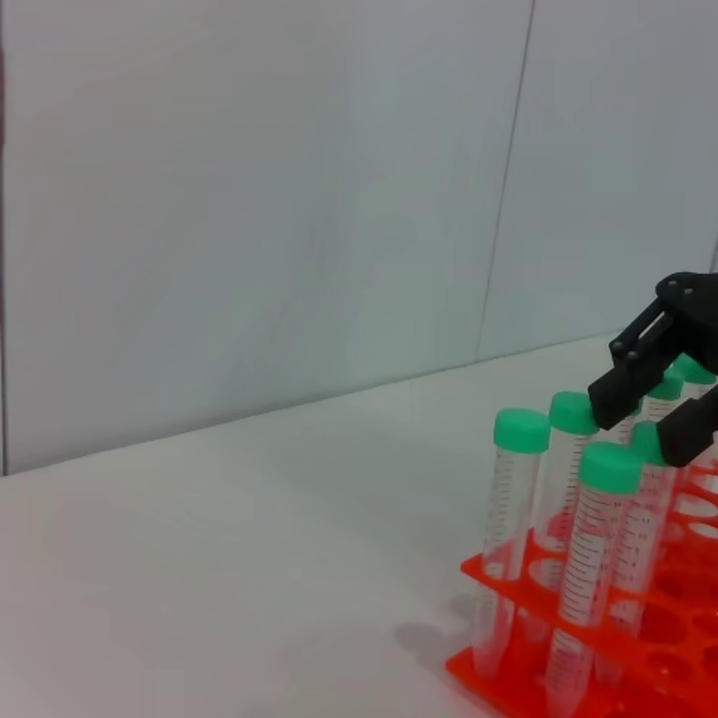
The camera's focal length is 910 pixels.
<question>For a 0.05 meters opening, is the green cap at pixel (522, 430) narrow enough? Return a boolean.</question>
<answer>true</answer>
